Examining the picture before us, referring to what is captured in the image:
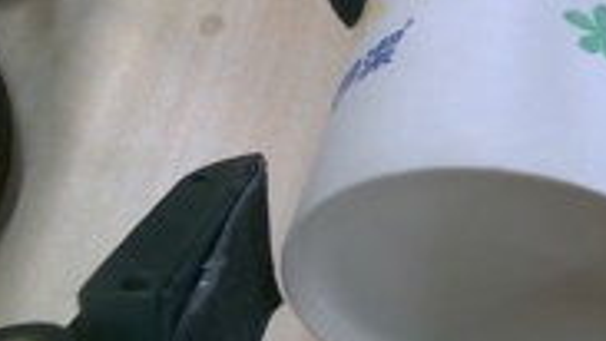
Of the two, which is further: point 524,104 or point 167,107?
point 167,107

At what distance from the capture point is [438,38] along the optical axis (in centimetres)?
7.4

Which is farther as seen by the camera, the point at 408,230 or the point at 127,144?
the point at 127,144

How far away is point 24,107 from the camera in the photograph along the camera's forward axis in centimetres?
18.7

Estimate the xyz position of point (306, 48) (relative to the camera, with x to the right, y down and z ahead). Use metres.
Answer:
(0.002, -0.033, 0.194)

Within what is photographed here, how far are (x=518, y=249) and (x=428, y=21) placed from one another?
28mm

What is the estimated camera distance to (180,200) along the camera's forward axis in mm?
90

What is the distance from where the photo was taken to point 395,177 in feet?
0.252

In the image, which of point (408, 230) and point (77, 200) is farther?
point (77, 200)

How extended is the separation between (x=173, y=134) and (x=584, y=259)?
0.125 meters

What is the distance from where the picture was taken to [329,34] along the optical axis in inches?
7.71

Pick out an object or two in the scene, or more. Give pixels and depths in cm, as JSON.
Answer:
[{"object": "paper cup", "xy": [514, 170], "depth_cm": 6.1}]

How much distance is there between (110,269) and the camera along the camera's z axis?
0.076 m

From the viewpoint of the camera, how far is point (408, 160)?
0.249 ft

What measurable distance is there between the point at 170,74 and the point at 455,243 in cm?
12.4

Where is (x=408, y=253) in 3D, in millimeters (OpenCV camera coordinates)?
(13, 10, 86)

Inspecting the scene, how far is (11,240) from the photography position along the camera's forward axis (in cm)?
17.5

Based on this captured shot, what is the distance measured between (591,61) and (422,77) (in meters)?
0.018
